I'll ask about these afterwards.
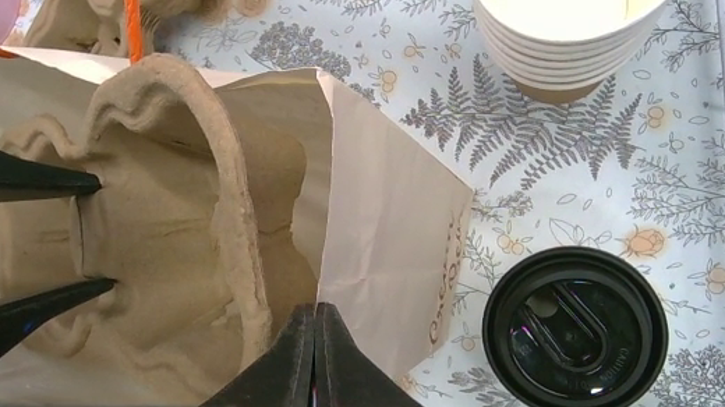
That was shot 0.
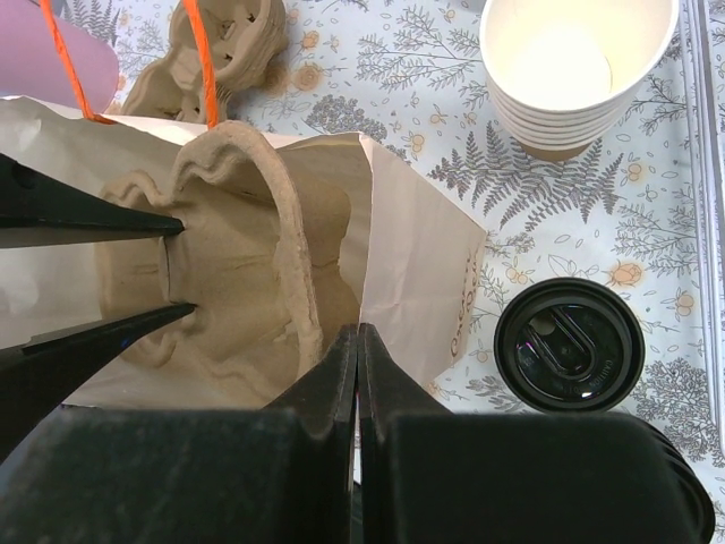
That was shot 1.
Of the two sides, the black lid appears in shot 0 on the right.
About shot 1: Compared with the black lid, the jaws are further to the left in the image.
